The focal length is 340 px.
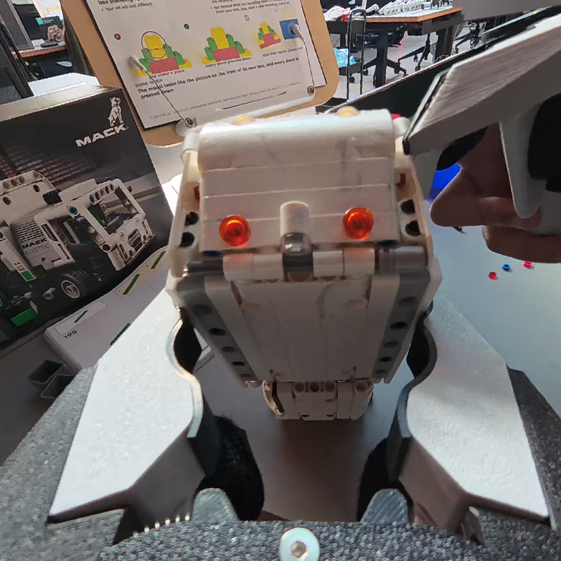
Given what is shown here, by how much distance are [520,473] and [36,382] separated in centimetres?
37.1

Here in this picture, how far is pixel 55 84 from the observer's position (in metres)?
1.733

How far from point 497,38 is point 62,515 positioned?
0.752ft

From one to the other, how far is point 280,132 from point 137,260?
1.289 feet

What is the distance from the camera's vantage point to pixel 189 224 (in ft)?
0.331

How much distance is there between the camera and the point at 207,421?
7.5 centimetres

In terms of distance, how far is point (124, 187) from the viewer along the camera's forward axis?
0.414 meters

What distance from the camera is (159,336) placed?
0.331ft

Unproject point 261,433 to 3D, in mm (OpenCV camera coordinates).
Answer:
(-15, 125, 264)

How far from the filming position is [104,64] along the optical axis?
17.78 inches

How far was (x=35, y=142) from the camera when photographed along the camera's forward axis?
34.3cm

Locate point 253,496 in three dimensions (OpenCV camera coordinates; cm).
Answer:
(-1.9, 15.2, 22.4)

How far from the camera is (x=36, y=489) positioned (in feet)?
0.199

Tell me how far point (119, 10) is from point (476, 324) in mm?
542

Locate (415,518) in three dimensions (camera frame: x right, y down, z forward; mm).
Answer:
(39, 69, 88)

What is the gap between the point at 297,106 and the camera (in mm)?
537
